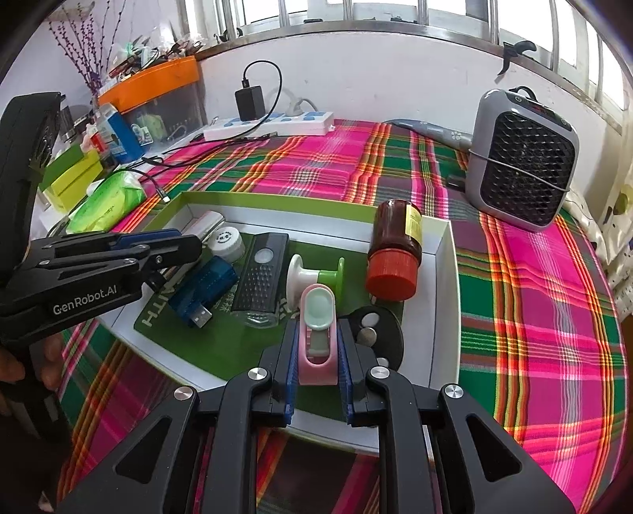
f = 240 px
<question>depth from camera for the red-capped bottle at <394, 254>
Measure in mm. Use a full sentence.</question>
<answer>Relative to the camera, the red-capped bottle at <394, 254> sits at a depth of 118 mm.</answer>
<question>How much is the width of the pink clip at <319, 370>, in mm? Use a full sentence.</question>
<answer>Edge to edge, the pink clip at <319, 370> spans 17 mm.</answer>
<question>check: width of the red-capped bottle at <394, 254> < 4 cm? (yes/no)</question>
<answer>Yes.</answer>
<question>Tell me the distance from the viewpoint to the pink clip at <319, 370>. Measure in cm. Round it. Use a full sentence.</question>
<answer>The pink clip at <319, 370> is at a depth of 10 cm.</answer>
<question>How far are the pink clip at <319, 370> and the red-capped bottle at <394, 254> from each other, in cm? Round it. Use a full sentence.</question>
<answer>Going straight from the pink clip at <319, 370> to the red-capped bottle at <394, 254> covers 7 cm.</answer>
